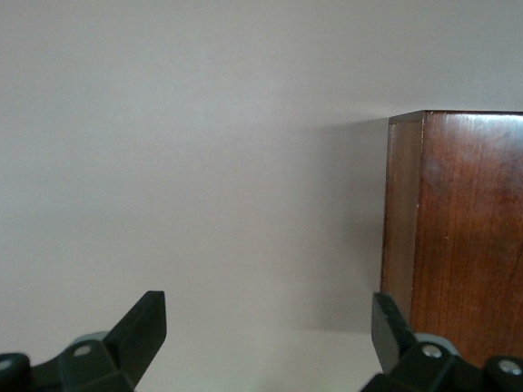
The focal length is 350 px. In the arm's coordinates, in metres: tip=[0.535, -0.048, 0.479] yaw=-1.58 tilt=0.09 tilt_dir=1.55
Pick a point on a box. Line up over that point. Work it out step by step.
Box: pixel (491, 229)
Going straight down, the gripper lands at: (309, 188)
Gap right in the image ≈ 0.225 m
Gap up in the image ≈ -0.026 m
Image right, in the arm's axes = (cos(yaw), sin(yaw)) = (cos(-1.58), sin(-1.58)) = (-0.009, -1.000)
Image up, in the arm's axes = (-sin(yaw), cos(yaw)) = (1.000, -0.009)
Move = gap right × image right + gap up × image up = 0.225 × (-0.009, -1.000) + (-0.026) × (1.000, -0.009) = (-0.028, -0.225) m
Target = tip + move = (0.535, -0.048) + (-0.028, -0.225) = (0.507, -0.273) m
Distance to move = √((-0.028)² + (-0.225)²) = 0.227 m
Lined up before the move (within 0.02 m)? 0.227 ≥ 0.02, so no
